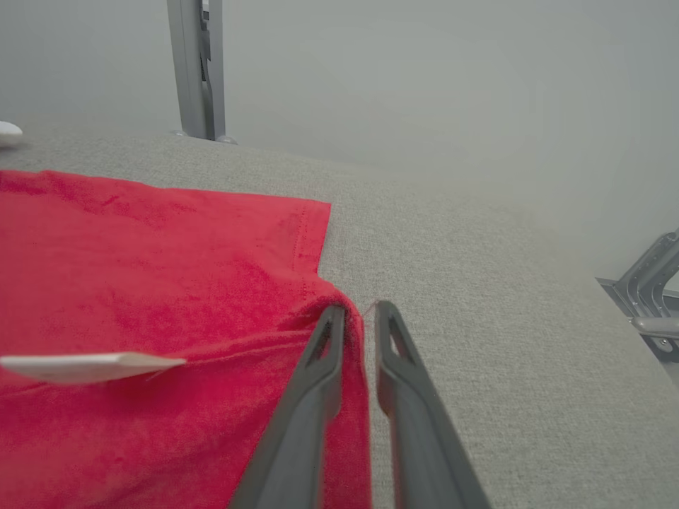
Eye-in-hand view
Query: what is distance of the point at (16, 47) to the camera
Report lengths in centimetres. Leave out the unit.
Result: 50.6
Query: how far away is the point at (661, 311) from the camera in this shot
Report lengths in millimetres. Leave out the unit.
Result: 752
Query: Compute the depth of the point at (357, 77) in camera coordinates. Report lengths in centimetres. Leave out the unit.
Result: 53.9
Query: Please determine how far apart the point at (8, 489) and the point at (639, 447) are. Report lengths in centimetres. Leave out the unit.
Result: 26.4
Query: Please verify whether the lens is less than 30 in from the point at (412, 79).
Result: Yep.
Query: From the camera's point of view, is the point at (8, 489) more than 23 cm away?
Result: Nope.
